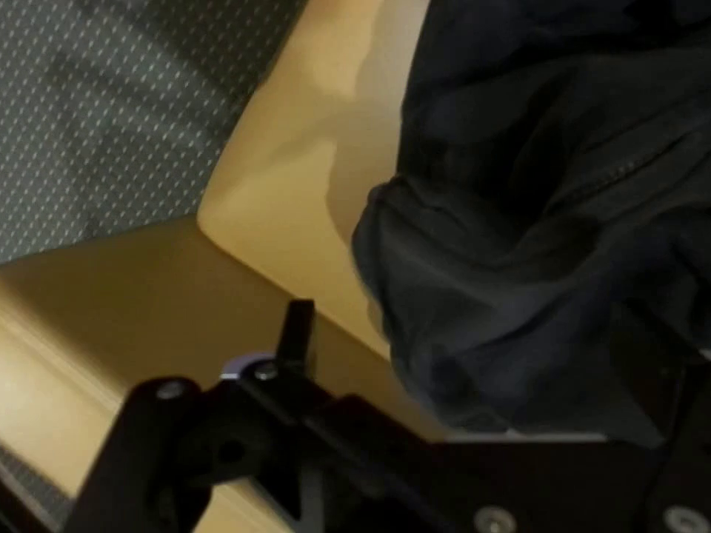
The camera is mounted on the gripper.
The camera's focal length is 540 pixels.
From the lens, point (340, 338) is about 0.547 m away.
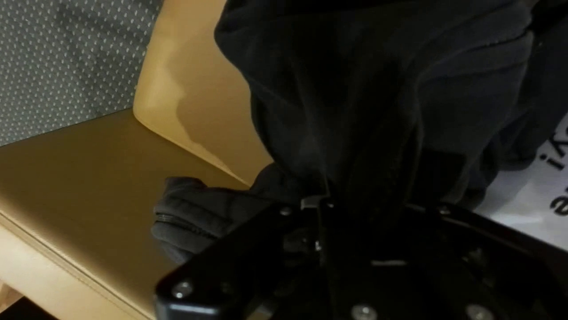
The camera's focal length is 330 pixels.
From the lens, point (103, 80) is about 1.065 m away.
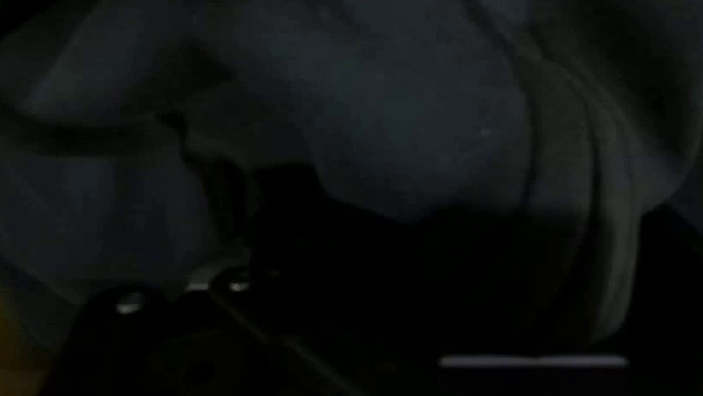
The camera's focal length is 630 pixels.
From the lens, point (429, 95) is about 0.116 m away.
